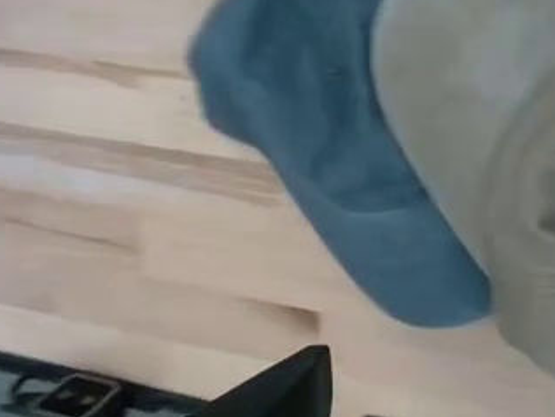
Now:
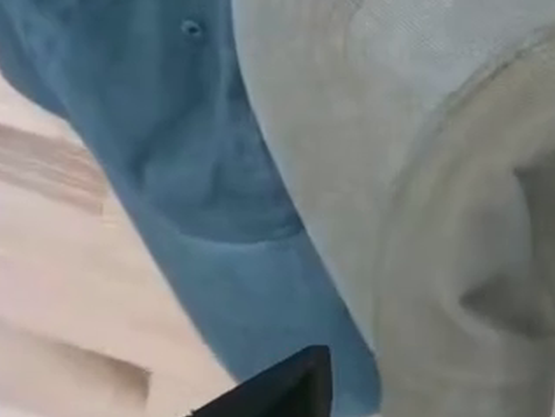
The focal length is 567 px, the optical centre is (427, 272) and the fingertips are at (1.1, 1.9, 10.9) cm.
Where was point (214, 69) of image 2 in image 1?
[353, 98]
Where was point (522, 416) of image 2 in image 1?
out of view
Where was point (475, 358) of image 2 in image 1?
[548, 258]
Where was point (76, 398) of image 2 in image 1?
[267, 338]
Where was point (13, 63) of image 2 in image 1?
[221, 113]
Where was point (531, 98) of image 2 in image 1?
out of view
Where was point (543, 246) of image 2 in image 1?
out of view
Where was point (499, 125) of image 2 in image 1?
[547, 116]
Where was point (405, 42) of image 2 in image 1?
[486, 72]
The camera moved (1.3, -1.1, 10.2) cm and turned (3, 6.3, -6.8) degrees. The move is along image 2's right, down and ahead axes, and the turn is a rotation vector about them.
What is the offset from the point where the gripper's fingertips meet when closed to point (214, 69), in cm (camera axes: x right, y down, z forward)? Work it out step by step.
Match in image 1: (353, 98)
Lens distortion: small
With the camera's turn undone = (353, 98) rotated by (-3, -6.3, 6.8) degrees = (310, 116)
Shift in x = 310 - 214 = 96 px
Pixels from centre = 310 - 427 = -117 px
Depth = (focal length * move right - pixels from centre * move ahead) / shift = (567 * 1.3 - (-117) * 10.2) / 96 = (737.1 - (-1193.4)) / 96 = 1930.5 / 96 = 20.1 cm
Right of the camera = (x - centre x) * depth / focal length = (214 - 427) * 20.1 / 567 = -7.6 cm
Down from the camera = (y - centre y) * depth / focal length = (69 - 272) * 20.1 / 567 = -7.2 cm
Offset = (right, down, depth) - fingertips = (-7.6, -7.2, 20.1) - (1.1, 1.9, 10.9) = (-8.7, -9.1, 9.2) cm
If I closed now, would that point be between the fingertips? no
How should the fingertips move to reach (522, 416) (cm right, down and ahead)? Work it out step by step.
Match in image 1: out of view, so can't triangulate
Depth ~ 15.2 cm
Right of the camera = (x - centre x) * depth / focal length = (522 - 427) * 15.2 / 567 = 2.5 cm
Down from the camera = (y - centre y) * depth / focal length = (416 - 272) * 15.2 / 567 = 3.9 cm
Offset = (right, down, depth) - fingertips = (2.5, 3.9, 15.2) - (1.1, 1.9, 10.9) = (1.4, 2.0, 4.3) cm
If I closed now, would that point be between the fingertips? no
